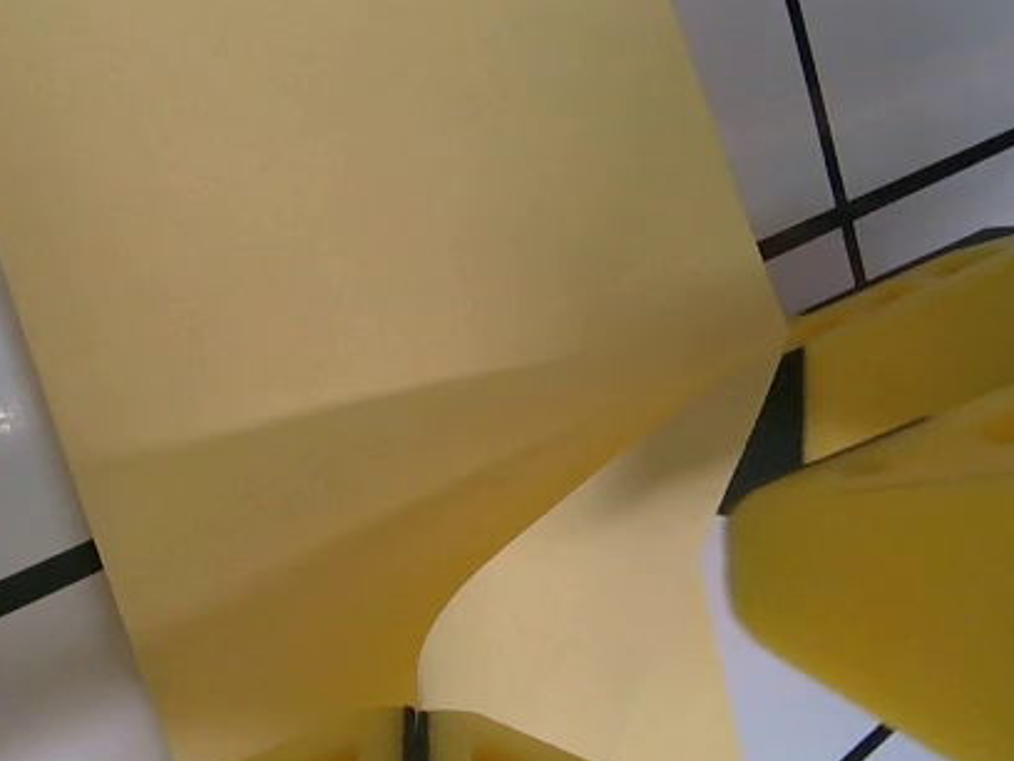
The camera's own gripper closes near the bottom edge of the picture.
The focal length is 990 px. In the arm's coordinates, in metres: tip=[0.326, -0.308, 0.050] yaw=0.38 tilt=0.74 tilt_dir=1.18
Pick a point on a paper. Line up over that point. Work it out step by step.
Paper: pixel (339, 140)
Where the gripper would land: (254, 678)
Gap right in the picture ≈ 0.011 m
Gap up in the picture ≈ 0.071 m
Picture right, in the arm's axes = (cos(yaw), sin(yaw)) = (cos(0.38), sin(0.38)) = (0.929, 0.371)
Picture up, in the arm's axes = (-sin(yaw), cos(yaw)) = (-0.371, 0.929)
Move = gap right × picture right + gap up × picture up = 0.011 × (0.929, 0.371) + 0.071 × (-0.371, 0.929) = (-0.016, 0.070) m
Target = tip + move = (0.326, -0.308) + (-0.016, 0.070) = (0.310, -0.238) m
Distance to move = √((-0.016)² + 0.070²) = 0.072 m
Already lined up (within 0.02 m)? 0.072 ≥ 0.02, so no
